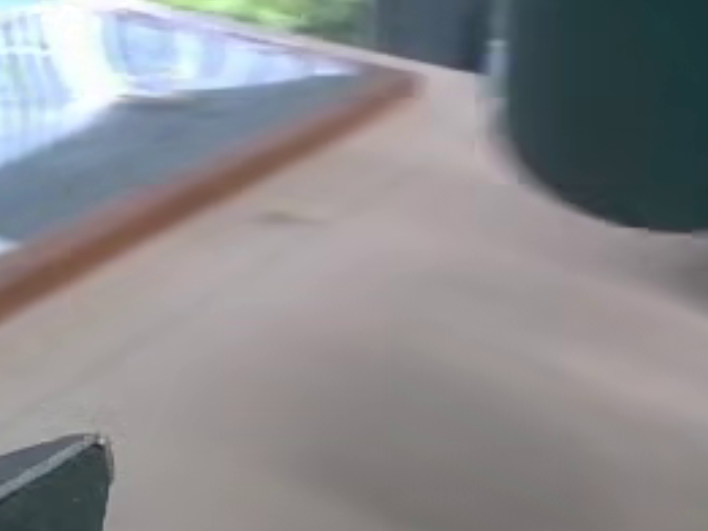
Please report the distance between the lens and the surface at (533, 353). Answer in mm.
Measured from the camera, the surface at (533, 353) is 387 millimetres away.

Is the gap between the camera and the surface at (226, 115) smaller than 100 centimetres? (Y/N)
Y.

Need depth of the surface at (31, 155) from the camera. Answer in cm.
Measured from the camera, the surface at (31, 155) is 51 centimetres away.

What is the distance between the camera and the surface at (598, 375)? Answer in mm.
From where the picture was taken, the surface at (598, 375) is about 374 millimetres away.

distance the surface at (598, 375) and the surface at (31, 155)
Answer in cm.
The direct distance between the surface at (598, 375) and the surface at (31, 155) works out to 29 centimetres.

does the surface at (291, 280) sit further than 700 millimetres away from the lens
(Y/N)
N.

